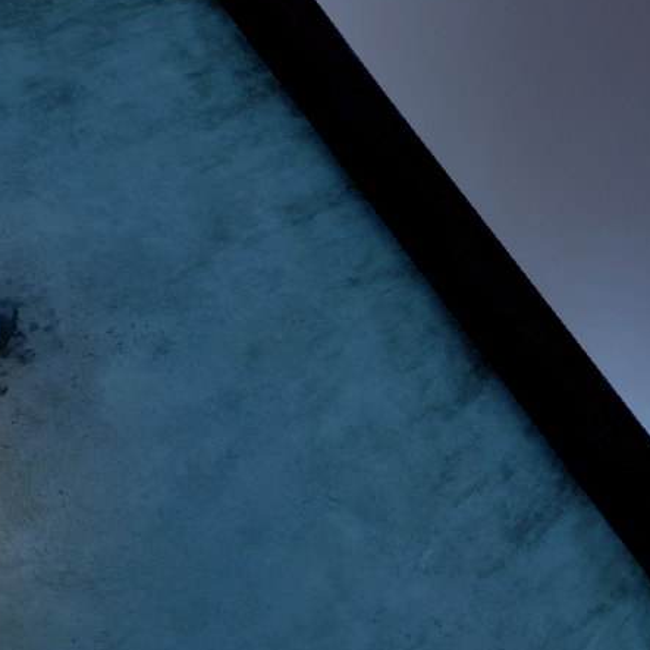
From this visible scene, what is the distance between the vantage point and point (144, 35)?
1.82m

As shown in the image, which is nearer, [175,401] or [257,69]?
[175,401]

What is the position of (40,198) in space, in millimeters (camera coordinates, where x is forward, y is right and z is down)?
(1545, -827, -357)

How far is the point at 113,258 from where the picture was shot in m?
1.50

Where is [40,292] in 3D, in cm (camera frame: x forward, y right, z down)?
(144, -79, -8)

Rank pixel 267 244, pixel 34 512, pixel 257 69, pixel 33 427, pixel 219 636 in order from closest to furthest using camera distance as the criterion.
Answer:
pixel 219 636 < pixel 34 512 < pixel 33 427 < pixel 267 244 < pixel 257 69

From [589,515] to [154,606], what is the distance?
1.27 meters

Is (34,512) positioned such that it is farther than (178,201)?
No

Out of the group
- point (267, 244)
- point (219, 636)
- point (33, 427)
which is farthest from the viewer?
point (267, 244)

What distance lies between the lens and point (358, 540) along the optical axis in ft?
4.12

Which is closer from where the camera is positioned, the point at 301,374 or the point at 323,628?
the point at 323,628

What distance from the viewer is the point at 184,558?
120cm

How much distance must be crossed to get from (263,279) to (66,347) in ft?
1.89

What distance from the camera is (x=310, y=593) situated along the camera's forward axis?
119 centimetres

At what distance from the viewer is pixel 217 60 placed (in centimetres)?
182

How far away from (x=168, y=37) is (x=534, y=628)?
226cm

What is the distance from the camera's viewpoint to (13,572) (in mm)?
1164

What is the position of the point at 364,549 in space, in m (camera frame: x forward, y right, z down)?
(1.25, 0.11, 0.63)

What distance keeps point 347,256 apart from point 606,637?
4.65 ft

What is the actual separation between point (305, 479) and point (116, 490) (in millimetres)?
491

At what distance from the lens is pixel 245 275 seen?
152cm

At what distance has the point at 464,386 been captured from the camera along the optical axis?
1458mm

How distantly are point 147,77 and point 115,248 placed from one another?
2.12ft
